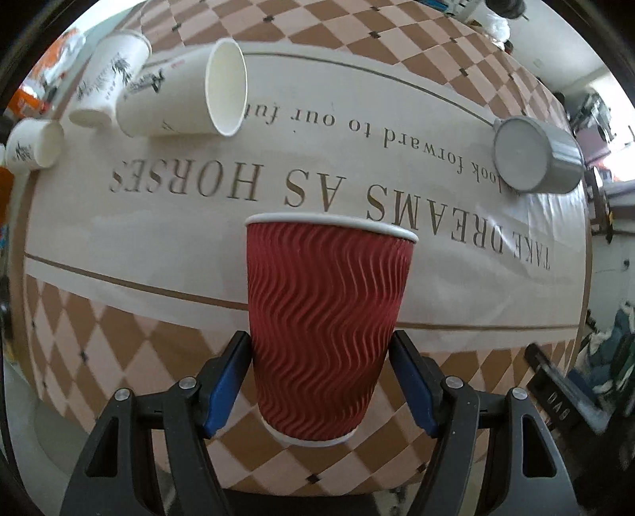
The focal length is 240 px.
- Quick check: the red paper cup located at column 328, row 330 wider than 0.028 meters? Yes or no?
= yes
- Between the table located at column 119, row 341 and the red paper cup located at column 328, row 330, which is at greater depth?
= table
